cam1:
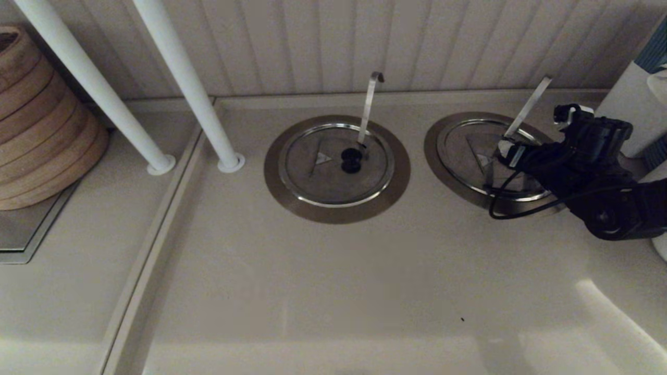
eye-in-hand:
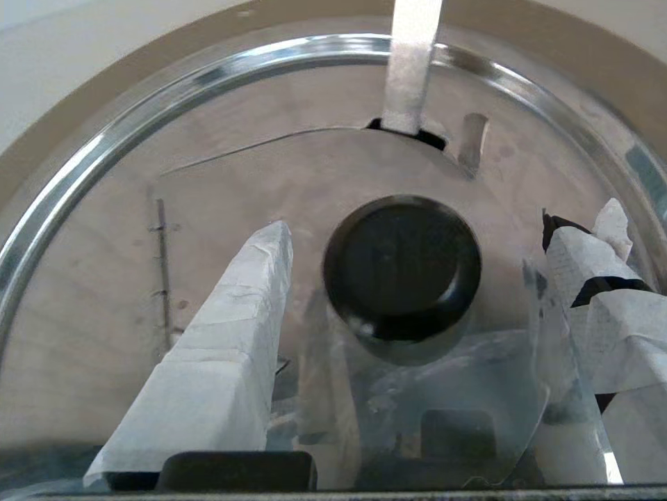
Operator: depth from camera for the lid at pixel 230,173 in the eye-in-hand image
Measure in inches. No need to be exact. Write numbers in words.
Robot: seven inches
